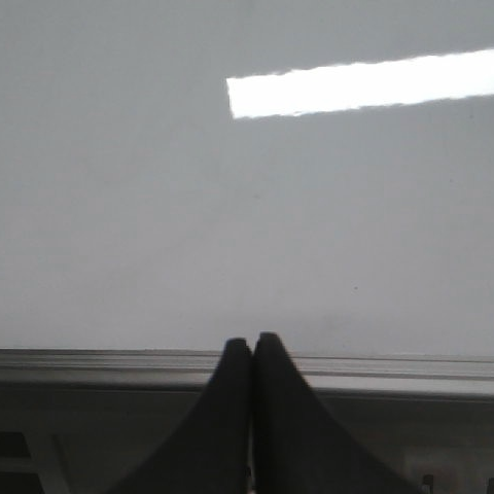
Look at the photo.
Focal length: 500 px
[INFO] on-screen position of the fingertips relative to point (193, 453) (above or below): above
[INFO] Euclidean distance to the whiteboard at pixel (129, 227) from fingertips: 19.3 cm
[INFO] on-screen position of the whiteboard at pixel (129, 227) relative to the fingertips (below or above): above
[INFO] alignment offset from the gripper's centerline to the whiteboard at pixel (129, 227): 7.2 cm left, then 2.7 cm down
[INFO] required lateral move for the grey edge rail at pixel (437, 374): right
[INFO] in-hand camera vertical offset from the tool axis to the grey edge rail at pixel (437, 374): 7.9 cm down
